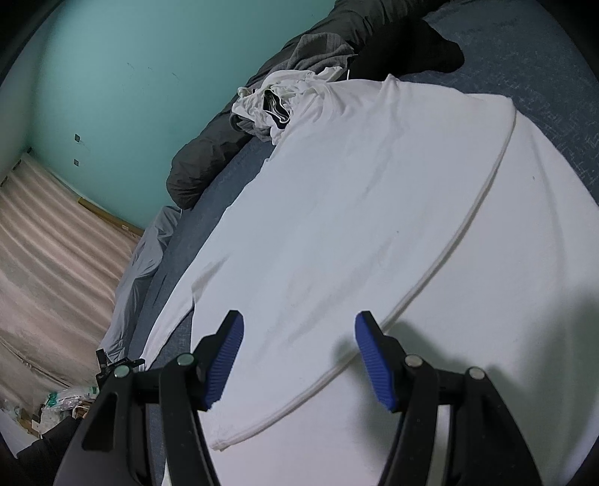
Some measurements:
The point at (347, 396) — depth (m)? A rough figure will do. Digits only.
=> 0.13
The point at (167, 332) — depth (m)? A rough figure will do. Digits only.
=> 0.45
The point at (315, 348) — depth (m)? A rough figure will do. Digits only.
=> 0.16
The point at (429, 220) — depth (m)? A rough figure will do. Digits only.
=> 0.14
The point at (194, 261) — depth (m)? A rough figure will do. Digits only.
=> 0.51
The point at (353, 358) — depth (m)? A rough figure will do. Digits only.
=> 0.14
